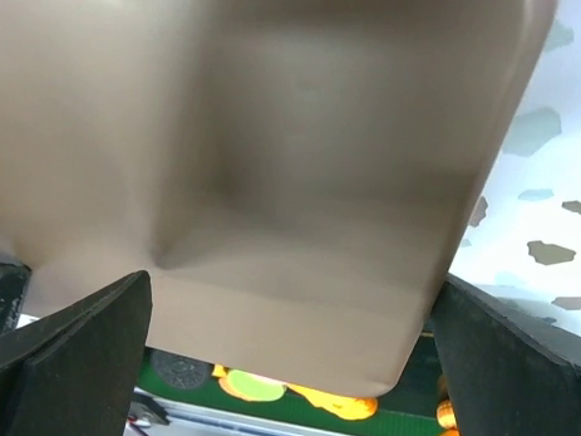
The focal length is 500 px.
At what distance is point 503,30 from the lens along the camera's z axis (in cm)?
7.2

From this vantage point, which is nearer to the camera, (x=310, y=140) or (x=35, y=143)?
(x=310, y=140)

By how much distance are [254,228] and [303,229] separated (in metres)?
0.013

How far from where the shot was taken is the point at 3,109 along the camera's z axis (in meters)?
0.112

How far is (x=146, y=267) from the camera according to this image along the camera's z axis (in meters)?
0.152

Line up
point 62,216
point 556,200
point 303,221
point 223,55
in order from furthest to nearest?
point 556,200
point 62,216
point 303,221
point 223,55

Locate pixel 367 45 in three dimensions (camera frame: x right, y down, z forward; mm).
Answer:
(12, -28, 80)

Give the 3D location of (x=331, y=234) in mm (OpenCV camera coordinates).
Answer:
(10, 4, 118)

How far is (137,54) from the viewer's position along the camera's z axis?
91 millimetres

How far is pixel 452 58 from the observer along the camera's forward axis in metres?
0.078

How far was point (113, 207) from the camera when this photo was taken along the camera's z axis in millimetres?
131

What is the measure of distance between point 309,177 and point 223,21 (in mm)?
37

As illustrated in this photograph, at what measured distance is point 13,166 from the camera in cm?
12.8

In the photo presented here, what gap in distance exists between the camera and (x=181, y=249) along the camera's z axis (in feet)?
0.455

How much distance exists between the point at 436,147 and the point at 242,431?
511mm

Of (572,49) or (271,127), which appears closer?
(271,127)

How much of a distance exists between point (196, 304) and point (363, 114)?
97mm

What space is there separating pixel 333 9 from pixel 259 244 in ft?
0.216

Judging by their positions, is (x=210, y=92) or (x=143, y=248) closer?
(x=210, y=92)

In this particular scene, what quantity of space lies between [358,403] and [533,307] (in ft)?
0.495

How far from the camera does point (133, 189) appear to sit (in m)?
0.122

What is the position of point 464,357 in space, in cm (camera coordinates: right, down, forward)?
(4.2, 3.4, 11.9)

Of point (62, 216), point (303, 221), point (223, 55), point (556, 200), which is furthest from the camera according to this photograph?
point (556, 200)
